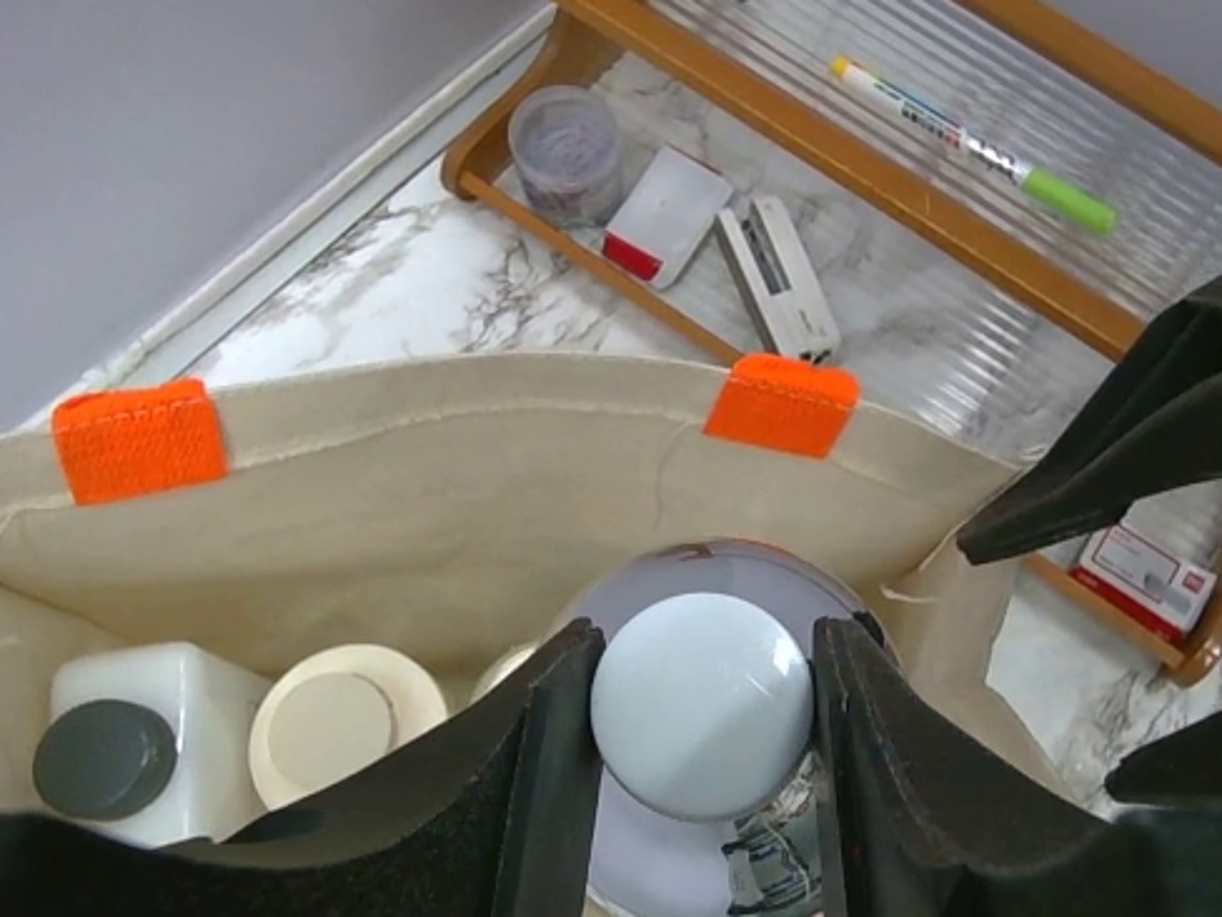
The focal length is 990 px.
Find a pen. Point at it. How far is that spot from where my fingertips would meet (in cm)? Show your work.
Where the fingertips would meet: at (710, 639), depth ~ 14.9 cm
Pen: at (867, 88), depth ~ 42.9 cm
Forward = object depth - fingertip depth = 42.9 - 14.9 = 28.0 cm
Right of the fingertips ~ 5.5 cm
Down from the fingertips ~ -20.6 cm
Straight-line distance = sqrt(forward**2 + right**2 + down**2) = sqrt(28.0**2 + 5.5**2 + (-20.6)**2) = 35.2 cm
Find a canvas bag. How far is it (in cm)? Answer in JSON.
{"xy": [424, 509], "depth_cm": 34.3}
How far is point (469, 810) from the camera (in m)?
0.08
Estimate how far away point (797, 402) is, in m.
0.29
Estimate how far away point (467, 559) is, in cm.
39.1
